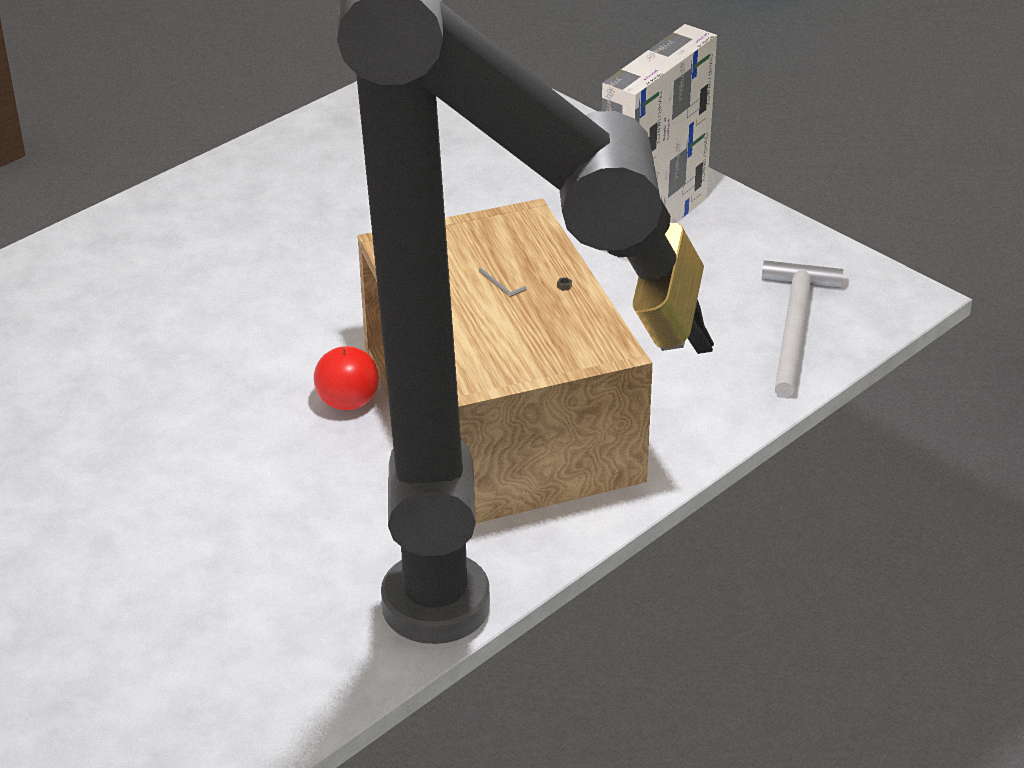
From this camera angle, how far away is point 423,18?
176.5 centimetres

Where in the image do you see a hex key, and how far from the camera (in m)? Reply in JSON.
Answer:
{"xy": [501, 286], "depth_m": 2.455}

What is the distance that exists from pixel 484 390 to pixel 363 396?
279 mm

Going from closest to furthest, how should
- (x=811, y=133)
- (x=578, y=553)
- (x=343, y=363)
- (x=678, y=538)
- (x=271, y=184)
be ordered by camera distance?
(x=578, y=553), (x=343, y=363), (x=271, y=184), (x=678, y=538), (x=811, y=133)

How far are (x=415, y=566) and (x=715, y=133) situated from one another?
2.594 meters

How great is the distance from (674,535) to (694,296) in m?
1.580

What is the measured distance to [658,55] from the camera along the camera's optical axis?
2.736 metres

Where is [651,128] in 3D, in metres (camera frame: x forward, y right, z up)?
(2.727, 0.190, 0.348)

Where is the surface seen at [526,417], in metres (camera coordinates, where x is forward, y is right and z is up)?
(2.324, 0.017, -0.039)

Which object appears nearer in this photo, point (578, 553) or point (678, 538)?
point (578, 553)

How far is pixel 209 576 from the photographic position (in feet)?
7.644

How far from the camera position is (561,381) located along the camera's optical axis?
231.4 centimetres

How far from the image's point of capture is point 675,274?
197.7 cm

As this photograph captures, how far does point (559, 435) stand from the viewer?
2.359 metres

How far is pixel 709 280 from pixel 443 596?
0.763 meters

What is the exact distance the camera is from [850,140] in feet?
15.044

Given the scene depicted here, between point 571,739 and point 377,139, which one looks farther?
point 571,739

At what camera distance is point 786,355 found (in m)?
2.612
